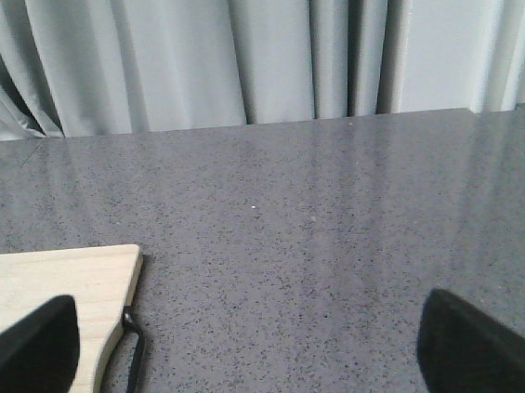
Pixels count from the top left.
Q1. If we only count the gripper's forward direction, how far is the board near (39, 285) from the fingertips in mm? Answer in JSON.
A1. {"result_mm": 260}

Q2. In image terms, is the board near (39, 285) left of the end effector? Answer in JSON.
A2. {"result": true}

